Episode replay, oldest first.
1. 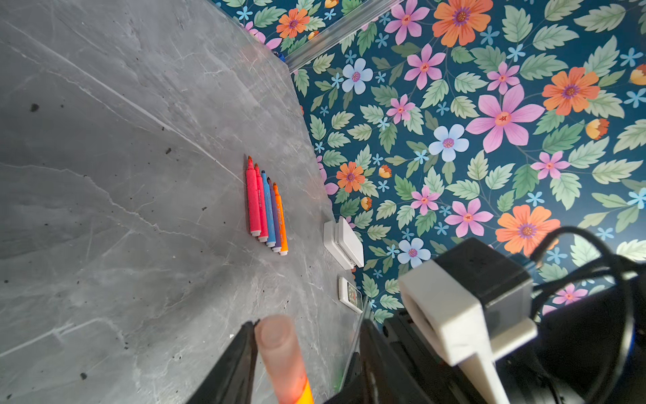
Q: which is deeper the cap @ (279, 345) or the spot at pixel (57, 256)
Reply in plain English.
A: The spot at pixel (57, 256) is more distant.
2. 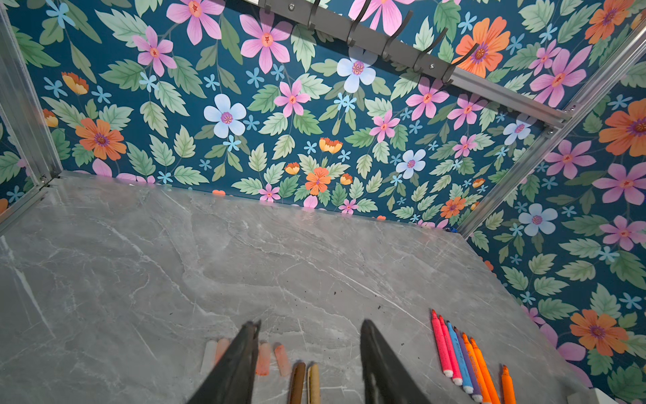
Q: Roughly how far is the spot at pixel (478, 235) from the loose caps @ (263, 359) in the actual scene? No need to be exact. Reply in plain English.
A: It's about 824 millimetres.
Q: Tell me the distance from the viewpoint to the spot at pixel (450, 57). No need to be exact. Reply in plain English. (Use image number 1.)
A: The spot at pixel (450, 57) sits about 557 millimetres away.
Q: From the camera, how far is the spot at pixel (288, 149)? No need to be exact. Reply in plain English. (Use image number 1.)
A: 517 millimetres from the camera.
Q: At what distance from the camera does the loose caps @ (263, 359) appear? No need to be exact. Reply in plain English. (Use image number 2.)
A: The camera is 334 millimetres from the loose caps @ (263, 359).
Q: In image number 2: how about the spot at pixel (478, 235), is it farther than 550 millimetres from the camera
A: yes
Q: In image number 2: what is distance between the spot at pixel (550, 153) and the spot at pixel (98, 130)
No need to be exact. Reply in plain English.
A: About 1144 millimetres, straight-line.
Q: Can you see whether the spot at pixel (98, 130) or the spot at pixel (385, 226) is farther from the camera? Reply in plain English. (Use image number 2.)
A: The spot at pixel (385, 226) lies farther out.
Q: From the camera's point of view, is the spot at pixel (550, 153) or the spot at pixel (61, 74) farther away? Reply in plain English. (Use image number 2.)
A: The farther one is the spot at pixel (550, 153).
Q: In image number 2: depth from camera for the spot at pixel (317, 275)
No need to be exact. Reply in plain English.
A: About 483 millimetres.
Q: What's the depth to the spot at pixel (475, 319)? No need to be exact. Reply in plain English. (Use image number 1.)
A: About 92 millimetres.
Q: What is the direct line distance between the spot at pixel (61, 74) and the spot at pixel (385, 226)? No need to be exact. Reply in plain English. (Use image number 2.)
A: ~795 millimetres
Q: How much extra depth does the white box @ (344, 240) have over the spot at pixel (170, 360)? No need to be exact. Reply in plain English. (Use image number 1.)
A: Just about 333 millimetres.
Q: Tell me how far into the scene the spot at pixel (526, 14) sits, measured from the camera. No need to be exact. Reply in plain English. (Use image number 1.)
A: 493 millimetres or so.
